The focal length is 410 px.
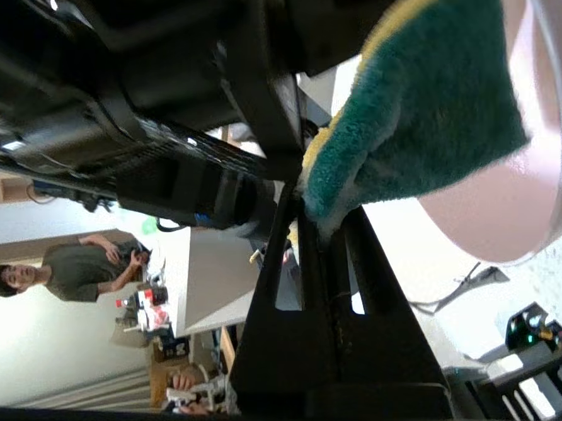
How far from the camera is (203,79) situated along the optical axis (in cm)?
16.3

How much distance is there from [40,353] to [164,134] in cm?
416.7

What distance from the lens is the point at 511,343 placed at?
38.06 inches

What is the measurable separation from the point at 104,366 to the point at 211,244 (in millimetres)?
3017

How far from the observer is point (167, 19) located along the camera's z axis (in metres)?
0.154

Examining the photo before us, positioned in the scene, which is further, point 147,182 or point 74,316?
point 74,316

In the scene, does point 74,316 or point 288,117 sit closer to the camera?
point 288,117

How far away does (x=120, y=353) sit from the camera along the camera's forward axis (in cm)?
392.7

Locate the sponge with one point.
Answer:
(428, 117)

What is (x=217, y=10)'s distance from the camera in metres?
0.151

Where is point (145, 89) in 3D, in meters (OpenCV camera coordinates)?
(-0.057, -0.051, 0.169)

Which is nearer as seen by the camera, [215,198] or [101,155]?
[101,155]

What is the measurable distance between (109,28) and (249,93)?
61 mm

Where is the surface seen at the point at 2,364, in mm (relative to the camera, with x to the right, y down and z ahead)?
(-2388, 1324, 3439)

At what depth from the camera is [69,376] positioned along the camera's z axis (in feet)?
12.391

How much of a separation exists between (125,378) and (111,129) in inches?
175.09

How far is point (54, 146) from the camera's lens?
0.627 feet

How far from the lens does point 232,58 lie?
0.151 meters
